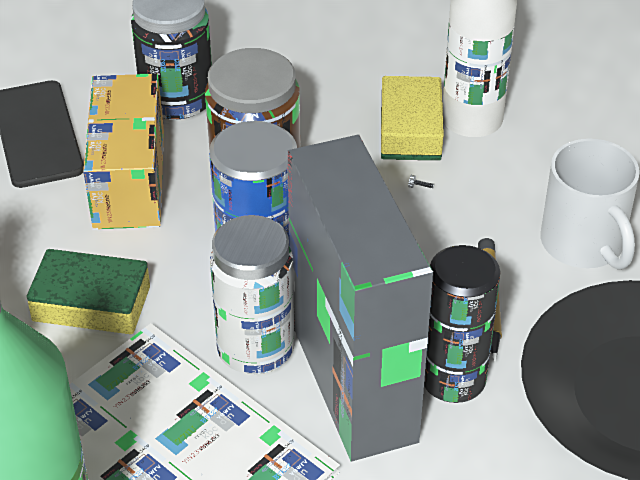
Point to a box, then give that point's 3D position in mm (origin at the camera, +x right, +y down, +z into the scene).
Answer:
(124, 152), at (-171, -76, 1252)

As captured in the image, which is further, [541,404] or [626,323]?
[626,323]

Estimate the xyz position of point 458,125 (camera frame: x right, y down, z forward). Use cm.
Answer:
(13.2, -11.0, 137.0)

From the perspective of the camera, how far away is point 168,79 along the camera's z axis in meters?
1.350

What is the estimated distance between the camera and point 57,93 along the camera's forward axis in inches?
55.46

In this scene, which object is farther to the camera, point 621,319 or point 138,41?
point 138,41

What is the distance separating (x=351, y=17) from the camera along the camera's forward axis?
1509 millimetres

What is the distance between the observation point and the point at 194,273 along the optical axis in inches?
49.19

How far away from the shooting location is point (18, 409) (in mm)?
838

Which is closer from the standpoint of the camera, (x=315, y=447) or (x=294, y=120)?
(x=315, y=447)

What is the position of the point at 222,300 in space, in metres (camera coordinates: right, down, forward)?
(-0.076, 0.047, 1.112)

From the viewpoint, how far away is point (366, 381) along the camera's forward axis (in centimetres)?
104.3

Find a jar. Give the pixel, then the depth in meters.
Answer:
(253, 294), 1.094 meters

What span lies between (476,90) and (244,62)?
0.222 metres

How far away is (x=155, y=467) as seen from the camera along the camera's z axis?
109.3 cm

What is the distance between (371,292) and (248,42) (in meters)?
0.568

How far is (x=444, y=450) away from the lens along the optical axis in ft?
3.662

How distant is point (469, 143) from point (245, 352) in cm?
35.3

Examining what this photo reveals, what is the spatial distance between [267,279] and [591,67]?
0.519 metres
